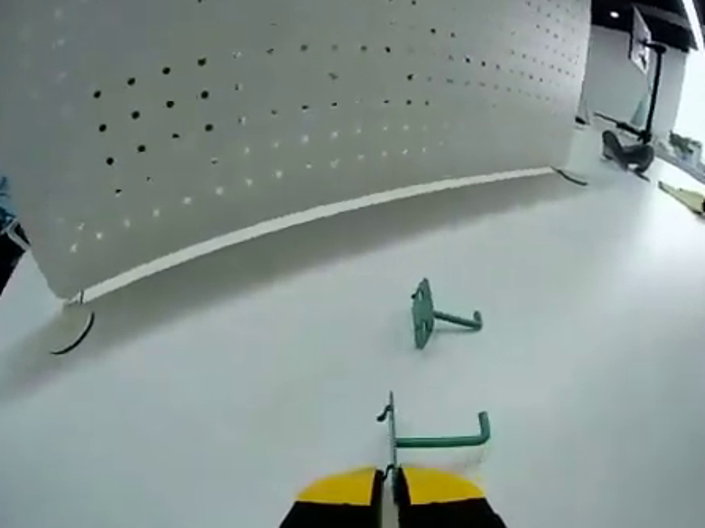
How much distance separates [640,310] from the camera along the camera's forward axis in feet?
0.641

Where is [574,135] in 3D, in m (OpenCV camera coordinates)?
(0.793, -0.512, 0.969)

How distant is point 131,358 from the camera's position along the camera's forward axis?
0.556ft

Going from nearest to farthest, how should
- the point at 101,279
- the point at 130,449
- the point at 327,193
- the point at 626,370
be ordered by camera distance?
1. the point at 130,449
2. the point at 626,370
3. the point at 101,279
4. the point at 327,193

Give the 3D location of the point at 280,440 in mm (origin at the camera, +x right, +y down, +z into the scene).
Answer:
(-34, 77, 131)

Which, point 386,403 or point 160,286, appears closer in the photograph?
point 386,403

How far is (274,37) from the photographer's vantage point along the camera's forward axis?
20.3 cm

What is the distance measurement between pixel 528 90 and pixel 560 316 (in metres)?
0.331

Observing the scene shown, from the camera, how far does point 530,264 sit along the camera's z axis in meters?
0.244

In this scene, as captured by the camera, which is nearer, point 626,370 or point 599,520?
point 599,520

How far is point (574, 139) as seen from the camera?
87.4cm

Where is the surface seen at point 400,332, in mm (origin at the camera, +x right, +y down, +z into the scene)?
(27, 39, 185)

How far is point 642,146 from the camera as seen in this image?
625 millimetres

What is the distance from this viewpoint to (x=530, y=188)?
39.7 centimetres

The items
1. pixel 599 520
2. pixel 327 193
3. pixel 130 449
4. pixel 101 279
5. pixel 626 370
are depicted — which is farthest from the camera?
pixel 327 193

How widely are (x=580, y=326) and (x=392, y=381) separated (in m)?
0.138

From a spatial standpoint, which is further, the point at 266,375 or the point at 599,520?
the point at 266,375

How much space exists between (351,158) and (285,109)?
8.0cm

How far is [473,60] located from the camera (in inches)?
11.70

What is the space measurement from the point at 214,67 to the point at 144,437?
23.4 centimetres

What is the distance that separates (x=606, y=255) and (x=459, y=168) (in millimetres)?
194

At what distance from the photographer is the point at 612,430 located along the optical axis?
11.9 cm

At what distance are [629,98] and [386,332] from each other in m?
5.001
